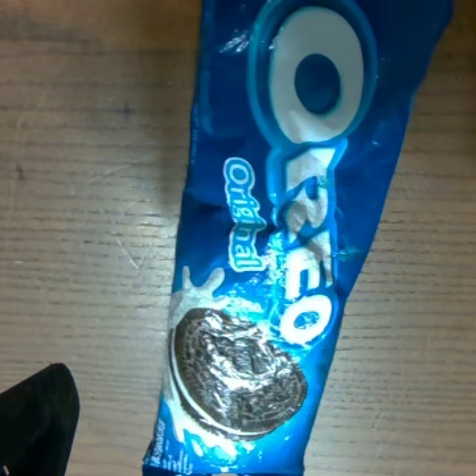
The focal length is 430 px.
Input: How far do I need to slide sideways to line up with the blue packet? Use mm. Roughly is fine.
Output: right by 7mm
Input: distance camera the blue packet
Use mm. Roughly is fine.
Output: 87mm
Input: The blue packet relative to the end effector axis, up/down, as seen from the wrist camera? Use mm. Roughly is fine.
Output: up by 67mm
